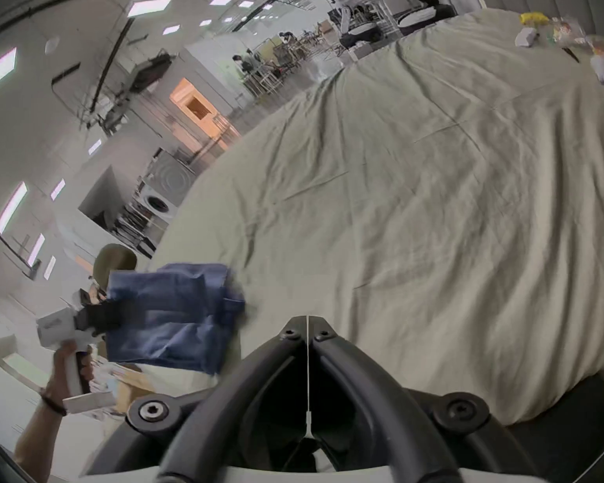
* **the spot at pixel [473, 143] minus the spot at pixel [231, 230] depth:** -29.9 centimeters.
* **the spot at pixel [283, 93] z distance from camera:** 403.5 centimeters.
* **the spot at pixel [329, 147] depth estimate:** 43.9 centimeters.
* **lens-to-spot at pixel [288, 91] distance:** 378.5 centimeters.
